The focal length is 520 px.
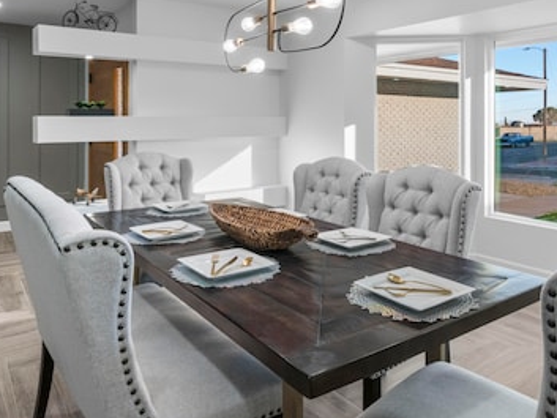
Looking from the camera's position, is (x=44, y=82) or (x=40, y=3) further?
(x=44, y=82)

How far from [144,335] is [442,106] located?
3.57 metres

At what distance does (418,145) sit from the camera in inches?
186

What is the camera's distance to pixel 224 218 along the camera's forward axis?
2276mm

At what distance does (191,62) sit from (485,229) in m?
2.92

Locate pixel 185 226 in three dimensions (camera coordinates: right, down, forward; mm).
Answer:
(-415, 72, 2380)

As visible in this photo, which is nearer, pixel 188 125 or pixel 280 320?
pixel 280 320

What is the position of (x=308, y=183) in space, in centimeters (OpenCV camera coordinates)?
(19, -16, 323)

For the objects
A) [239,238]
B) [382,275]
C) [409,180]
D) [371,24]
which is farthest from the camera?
[371,24]

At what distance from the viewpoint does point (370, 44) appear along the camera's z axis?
4534 mm

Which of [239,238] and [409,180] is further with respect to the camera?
[409,180]

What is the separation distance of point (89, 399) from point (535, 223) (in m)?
3.58

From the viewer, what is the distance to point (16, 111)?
606 cm

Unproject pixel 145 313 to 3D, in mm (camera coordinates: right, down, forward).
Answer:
(-495, 386, 2031)

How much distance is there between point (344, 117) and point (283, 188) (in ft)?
3.43

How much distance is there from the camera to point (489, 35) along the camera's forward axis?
4.08 meters

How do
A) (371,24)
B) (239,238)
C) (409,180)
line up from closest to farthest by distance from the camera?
(239,238) → (409,180) → (371,24)

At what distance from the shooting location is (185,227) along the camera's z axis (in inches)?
92.6

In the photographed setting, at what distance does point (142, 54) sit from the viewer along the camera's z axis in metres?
4.37

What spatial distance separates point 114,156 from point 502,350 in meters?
3.99

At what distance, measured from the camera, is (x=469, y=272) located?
1.73m

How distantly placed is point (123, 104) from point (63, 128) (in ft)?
2.56

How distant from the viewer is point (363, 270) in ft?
5.90
